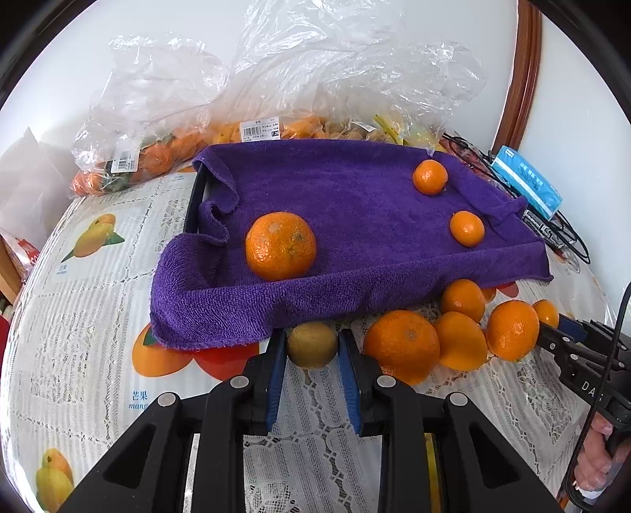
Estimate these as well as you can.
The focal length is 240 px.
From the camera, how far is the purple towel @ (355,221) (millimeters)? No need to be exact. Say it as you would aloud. Two hundred two millimetres
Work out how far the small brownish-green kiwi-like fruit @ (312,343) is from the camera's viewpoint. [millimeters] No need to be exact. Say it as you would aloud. One hundred seven millimetres
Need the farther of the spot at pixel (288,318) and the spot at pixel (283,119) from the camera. The spot at pixel (283,119)
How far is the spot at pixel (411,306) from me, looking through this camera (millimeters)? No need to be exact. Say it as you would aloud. One hundred fifty-two millimetres
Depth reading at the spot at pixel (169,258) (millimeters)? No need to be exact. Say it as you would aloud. One hundred thirteen millimetres
